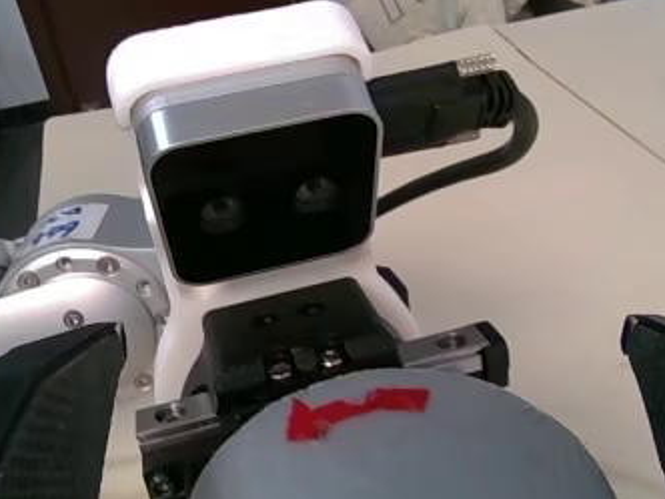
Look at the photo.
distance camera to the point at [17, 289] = 9.0 in
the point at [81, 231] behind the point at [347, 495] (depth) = 5.9 in
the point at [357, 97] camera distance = 5.3 in
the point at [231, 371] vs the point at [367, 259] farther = the point at [367, 259]
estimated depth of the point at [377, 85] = 6.1 in
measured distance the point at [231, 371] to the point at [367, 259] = 1.6 in
